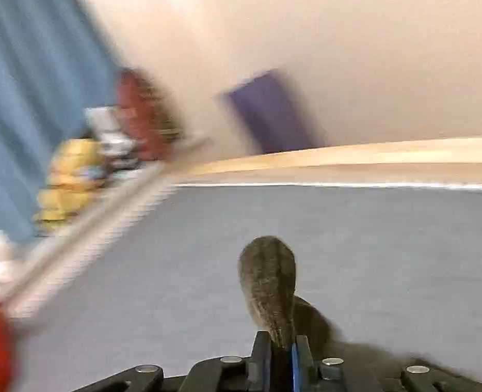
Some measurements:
the point at [239, 28] z-depth (meters): 1.3
the point at [320, 100] z-depth (meters): 1.3
the point at [96, 234] z-depth (meters): 1.4
the point at [212, 97] z-depth (meters): 1.5
the point at [203, 77] z-depth (meters): 1.5
the point at [19, 168] z-depth (meters): 1.8
camera-to-point at [51, 288] distance (meters): 1.3
